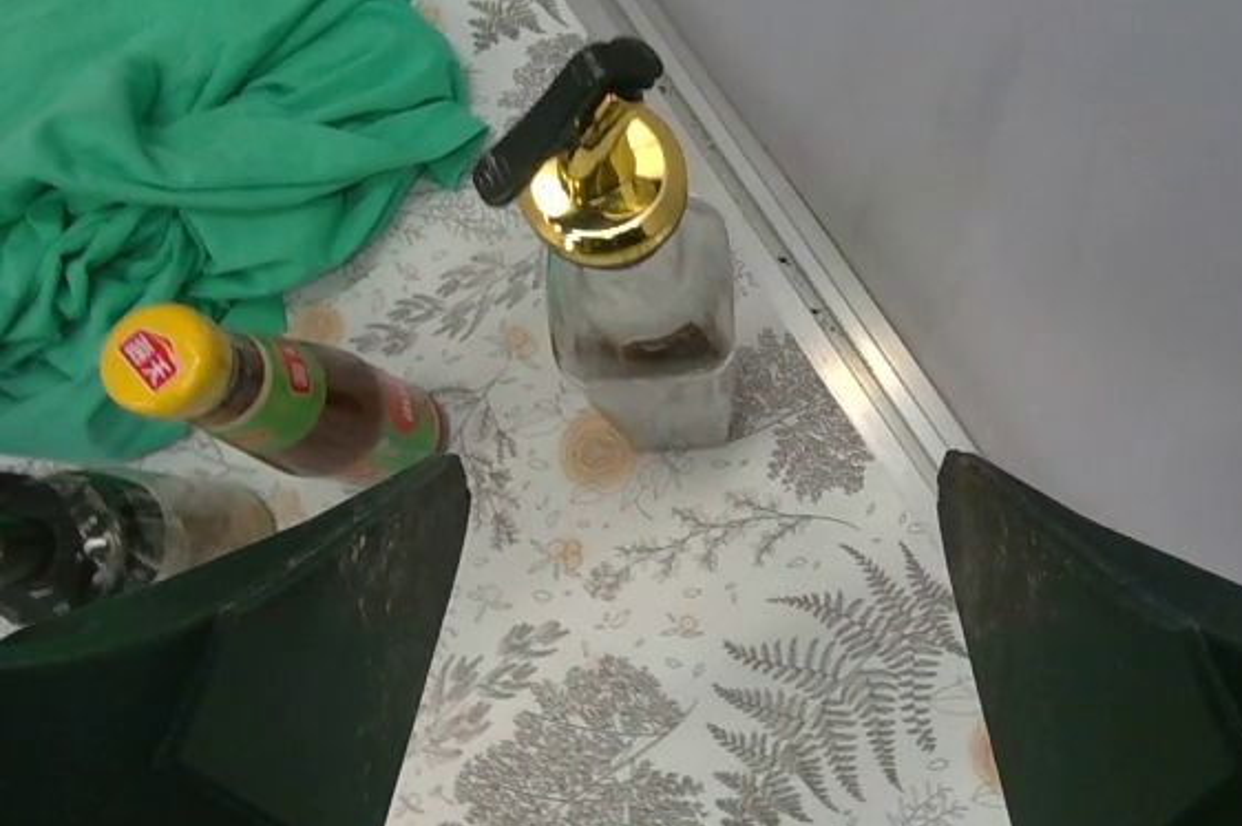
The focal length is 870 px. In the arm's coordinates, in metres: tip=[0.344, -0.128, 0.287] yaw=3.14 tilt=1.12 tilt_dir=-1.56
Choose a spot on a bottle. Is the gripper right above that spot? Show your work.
Bottle: pixel (306, 407)
Going straight down, the gripper lands at: (723, 541)
Gap right in the image ≈ -0.140 m
Gap up in the image ≈ 0.039 m
Image right, in the arm's axes = (cos(yaw), sin(yaw)) = (cos(3.14), sin(3.14)) = (-1.000, 0.002)
Image up, in the arm's axes = (-sin(yaw), cos(yaw)) = (-0.002, -1.000)
Move = gap right * image right + gap up * image up = -0.140 * (-1.000, 0.002) + 0.039 * (-0.002, -1.000) = (0.140, -0.039) m
Goal = tip + move = (0.344, -0.128) + (0.140, -0.039) = (0.484, -0.167) m
Distance to move = sqrt(0.140^2 + (-0.039)^2) = 0.145 m
Lined up (within 0.02 m)? 0.145 >= 0.02, so no
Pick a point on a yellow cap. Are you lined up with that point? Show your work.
Yellow cap: pixel (164, 363)
Going straight down, the gripper lands at: (723, 541)
Gap right in the image ≈ -0.154 m
Gap up in the image ≈ 0.041 m
Image right, in the arm's axes = (cos(yaw), sin(yaw)) = (cos(3.14), sin(3.14)) = (-1.000, 0.002)
Image up, in the arm's axes = (-sin(yaw), cos(yaw)) = (-0.002, -1.000)
Move = gap right * image right + gap up * image up = -0.154 * (-1.000, 0.002) + 0.041 * (-0.002, -1.000) = (0.154, -0.041) m
Goal = tip + move = (0.344, -0.128) + (0.154, -0.041) = (0.498, -0.169) m
Distance to move = sqrt(0.154^2 + (-0.041)^2) = 0.159 m
Lined up (within 0.02 m)? 0.159 >= 0.02, so no
